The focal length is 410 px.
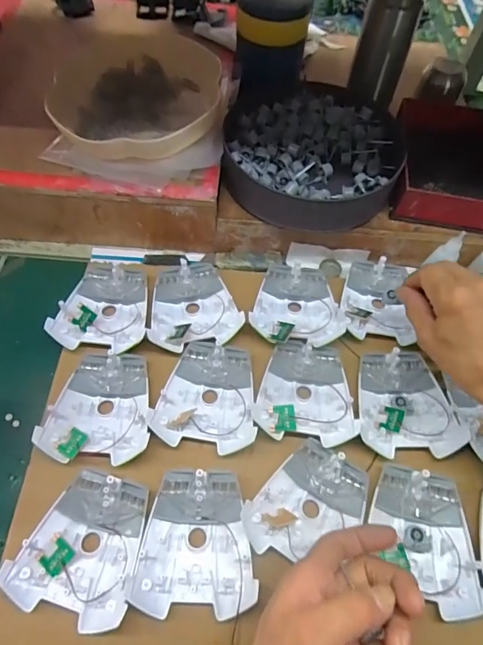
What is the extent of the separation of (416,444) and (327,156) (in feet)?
1.15

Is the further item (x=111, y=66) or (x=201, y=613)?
(x=111, y=66)

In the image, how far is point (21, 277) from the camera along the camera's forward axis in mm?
500

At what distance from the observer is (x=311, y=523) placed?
0.37 metres

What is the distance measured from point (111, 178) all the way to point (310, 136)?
0.25m

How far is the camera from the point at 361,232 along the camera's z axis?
48.7cm

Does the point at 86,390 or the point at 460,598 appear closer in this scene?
the point at 460,598

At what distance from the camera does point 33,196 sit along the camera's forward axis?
0.46 meters

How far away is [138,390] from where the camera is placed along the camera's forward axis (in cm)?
41.9

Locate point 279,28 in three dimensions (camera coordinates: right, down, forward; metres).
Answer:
(0.048, -0.370, 0.521)

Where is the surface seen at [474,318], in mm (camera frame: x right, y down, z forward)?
(182, -3, 323)

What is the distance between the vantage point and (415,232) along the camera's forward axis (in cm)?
48.6

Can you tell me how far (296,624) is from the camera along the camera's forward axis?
0.767 feet

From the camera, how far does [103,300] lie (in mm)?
475

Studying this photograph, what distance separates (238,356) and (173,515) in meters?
0.16

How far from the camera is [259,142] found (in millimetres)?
501

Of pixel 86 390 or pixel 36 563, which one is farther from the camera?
pixel 86 390

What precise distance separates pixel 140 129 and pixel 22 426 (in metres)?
0.35

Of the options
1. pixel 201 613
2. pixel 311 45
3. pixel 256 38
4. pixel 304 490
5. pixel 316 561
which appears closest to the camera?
pixel 316 561

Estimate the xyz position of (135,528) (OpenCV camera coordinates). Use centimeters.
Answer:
(-9.1, 17.7, 35.6)

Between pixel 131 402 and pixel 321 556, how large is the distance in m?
0.22

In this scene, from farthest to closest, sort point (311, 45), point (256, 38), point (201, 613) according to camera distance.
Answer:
point (311, 45), point (256, 38), point (201, 613)

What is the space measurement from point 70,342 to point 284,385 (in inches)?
9.03
